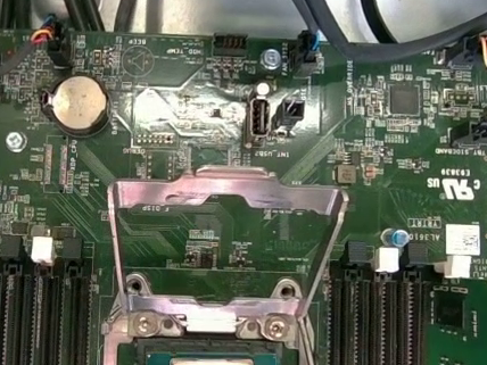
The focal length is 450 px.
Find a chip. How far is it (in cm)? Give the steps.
Position in the image: (403, 96)
Endpoints: (389, 100), (419, 100)
Apparent size = 419 - 389 = 30 px
Physical size ≈ 1.1 cm
Depth = focal length × physical size / apparent size = 450 × 1.1 / 30 = 16.5 cm
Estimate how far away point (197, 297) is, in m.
0.164
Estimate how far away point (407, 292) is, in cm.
16.1
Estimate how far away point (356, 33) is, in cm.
18.7
